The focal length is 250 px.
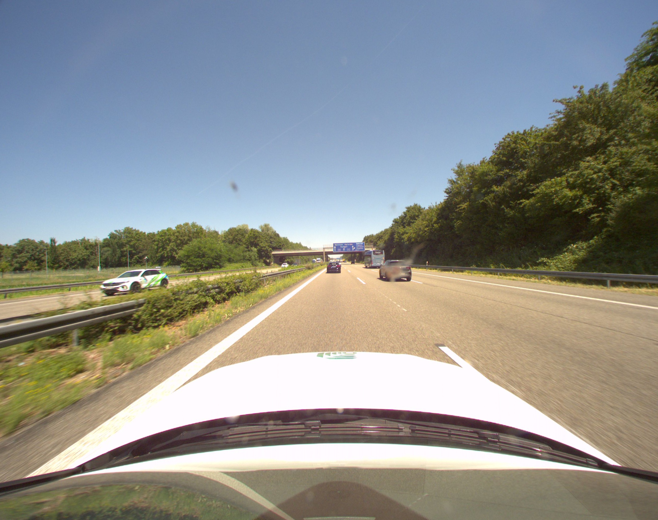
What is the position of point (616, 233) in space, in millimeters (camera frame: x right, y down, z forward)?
(17679, -1514, 15403)

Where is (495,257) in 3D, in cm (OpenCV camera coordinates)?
(1734, -8, 2642)

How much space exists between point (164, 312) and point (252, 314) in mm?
2173

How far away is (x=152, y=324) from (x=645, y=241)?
23515mm

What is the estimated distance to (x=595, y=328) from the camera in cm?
519

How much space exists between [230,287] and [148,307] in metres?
4.67

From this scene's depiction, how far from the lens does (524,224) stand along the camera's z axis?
76.9 feet

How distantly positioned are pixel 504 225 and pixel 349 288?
21.0m

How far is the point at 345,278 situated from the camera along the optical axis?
21.6 meters

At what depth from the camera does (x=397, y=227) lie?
76.3m

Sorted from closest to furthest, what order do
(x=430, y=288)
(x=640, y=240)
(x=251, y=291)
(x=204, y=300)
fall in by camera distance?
1. (x=204, y=300)
2. (x=251, y=291)
3. (x=430, y=288)
4. (x=640, y=240)

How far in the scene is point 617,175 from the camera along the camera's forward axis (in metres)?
17.0

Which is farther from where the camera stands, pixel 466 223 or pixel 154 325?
pixel 466 223

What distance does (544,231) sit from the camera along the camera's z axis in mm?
23432

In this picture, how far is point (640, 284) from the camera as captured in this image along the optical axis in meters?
11.9

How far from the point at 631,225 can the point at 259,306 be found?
21.8 metres

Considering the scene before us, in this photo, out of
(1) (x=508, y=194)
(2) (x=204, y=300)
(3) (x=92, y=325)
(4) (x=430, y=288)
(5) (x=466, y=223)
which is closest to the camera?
(3) (x=92, y=325)

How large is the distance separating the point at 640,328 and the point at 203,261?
79.8 metres

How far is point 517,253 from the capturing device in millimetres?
23427

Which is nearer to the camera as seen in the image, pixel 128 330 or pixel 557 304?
pixel 128 330

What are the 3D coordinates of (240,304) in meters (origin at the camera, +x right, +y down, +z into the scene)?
(-3.34, 1.62, 8.80)

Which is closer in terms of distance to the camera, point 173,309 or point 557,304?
point 173,309

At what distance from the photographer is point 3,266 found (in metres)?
73.2
